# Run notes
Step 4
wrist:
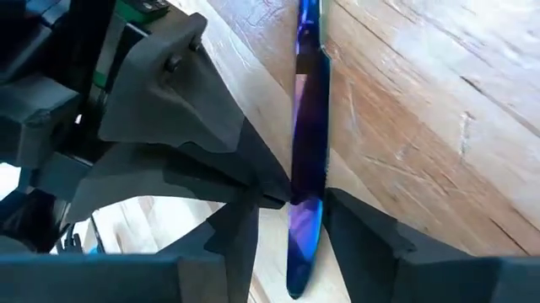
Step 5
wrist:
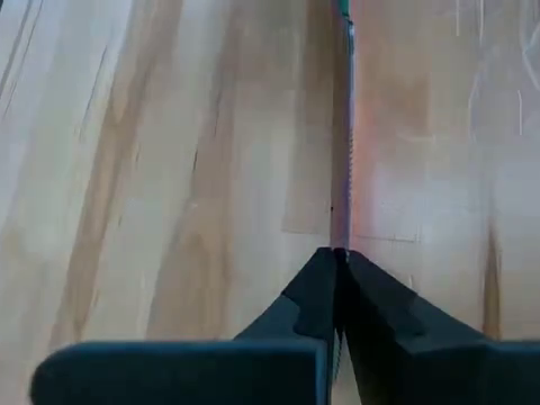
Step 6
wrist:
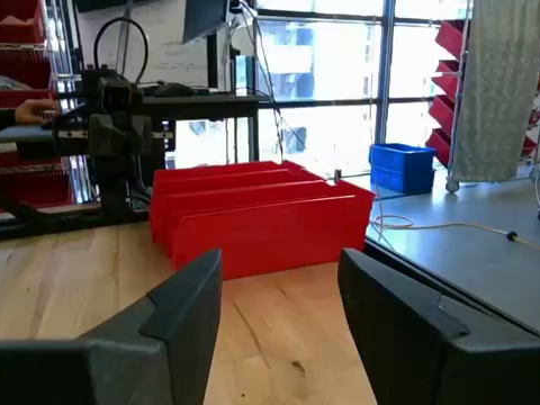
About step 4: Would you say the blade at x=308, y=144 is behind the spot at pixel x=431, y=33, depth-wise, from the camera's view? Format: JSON {"result": true}
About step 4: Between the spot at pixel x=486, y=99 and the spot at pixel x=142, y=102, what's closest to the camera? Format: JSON {"result": "spot at pixel x=486, y=99"}
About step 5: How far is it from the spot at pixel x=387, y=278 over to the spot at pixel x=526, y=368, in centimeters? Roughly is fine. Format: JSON {"result_cm": 5}
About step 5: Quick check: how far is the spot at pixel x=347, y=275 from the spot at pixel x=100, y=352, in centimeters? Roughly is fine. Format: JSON {"result_cm": 6}
